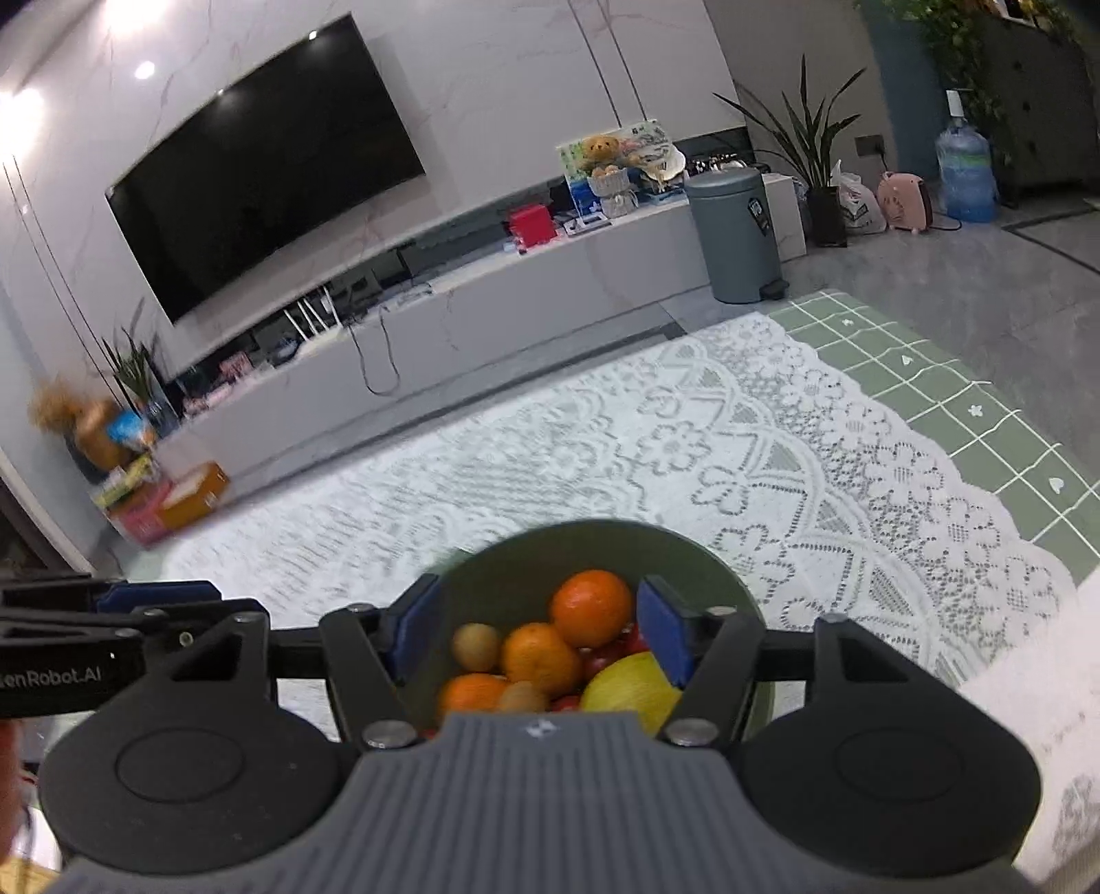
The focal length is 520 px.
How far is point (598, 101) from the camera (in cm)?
149.6
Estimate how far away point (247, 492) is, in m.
1.750
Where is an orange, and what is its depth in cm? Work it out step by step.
Location: (593, 603)
Edge pixels: (559, 631), (625, 584)
Size in pixels = √((625 - 559)² + (631 - 584)²) = 81 px
Physical size ≈ 4.3 cm
Distance = focal length × physical size / size in pixels = 520 × 4.3 / 81 = 27.6 cm
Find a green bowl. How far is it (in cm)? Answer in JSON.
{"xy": [506, 584], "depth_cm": 28.7}
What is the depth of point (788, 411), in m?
0.400
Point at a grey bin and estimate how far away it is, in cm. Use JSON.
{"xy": [727, 200], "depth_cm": 128.5}
